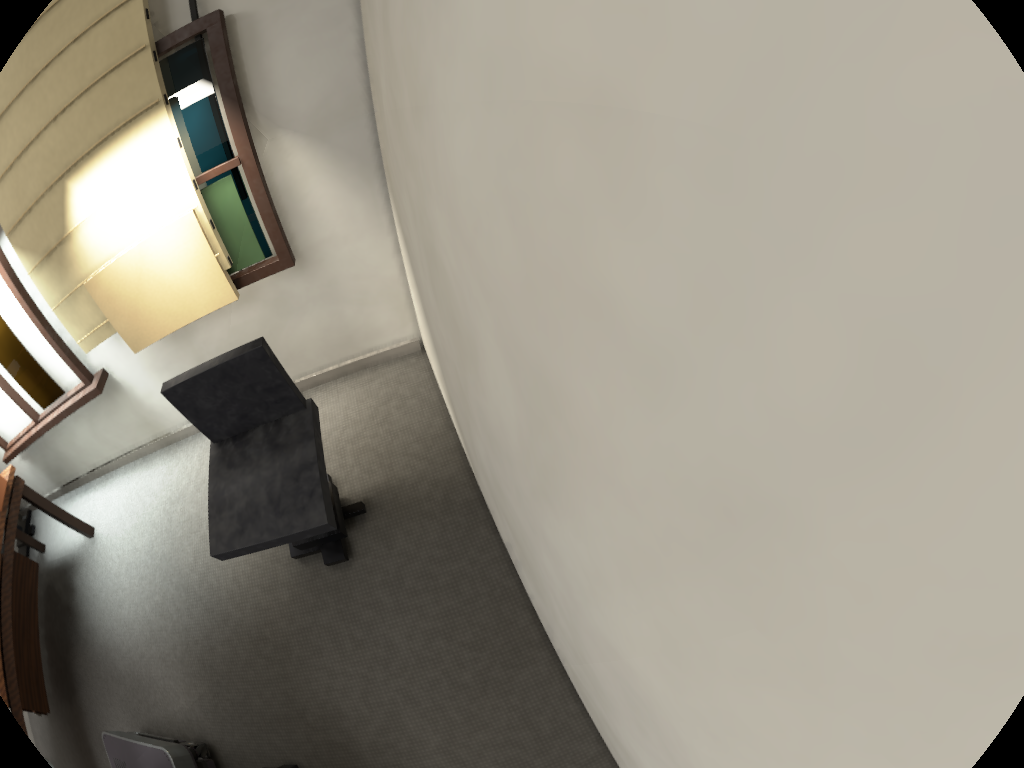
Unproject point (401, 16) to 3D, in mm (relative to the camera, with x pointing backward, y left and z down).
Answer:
(-278, 143, -477)

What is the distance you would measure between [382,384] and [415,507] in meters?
0.667

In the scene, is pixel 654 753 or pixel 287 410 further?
pixel 287 410

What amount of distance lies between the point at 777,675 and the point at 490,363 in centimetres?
39.7

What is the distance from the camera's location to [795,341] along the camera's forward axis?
0.072 m

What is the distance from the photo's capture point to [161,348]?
1.096m

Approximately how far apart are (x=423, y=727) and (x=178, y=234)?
1864mm

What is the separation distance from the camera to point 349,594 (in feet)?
3.657

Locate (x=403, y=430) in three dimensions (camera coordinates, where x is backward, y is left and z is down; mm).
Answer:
(-1562, 487, 209)

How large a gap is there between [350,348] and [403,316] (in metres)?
0.315

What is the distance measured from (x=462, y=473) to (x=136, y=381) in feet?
5.733

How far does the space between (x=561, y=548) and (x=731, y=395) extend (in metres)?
0.354

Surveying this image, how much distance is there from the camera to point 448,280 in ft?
1.706

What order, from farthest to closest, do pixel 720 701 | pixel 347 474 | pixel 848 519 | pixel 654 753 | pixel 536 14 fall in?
pixel 347 474 > pixel 654 753 > pixel 720 701 > pixel 536 14 > pixel 848 519

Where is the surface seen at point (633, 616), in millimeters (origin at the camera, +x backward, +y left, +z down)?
(-238, -98, 187)

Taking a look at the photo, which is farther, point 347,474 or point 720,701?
point 347,474

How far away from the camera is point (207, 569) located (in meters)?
1.078

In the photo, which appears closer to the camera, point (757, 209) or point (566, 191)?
point (757, 209)

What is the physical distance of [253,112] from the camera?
0.713 metres

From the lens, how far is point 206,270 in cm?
90.6

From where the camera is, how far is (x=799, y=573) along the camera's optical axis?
81 millimetres

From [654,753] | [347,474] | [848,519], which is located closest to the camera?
[848,519]

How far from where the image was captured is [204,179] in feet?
2.382
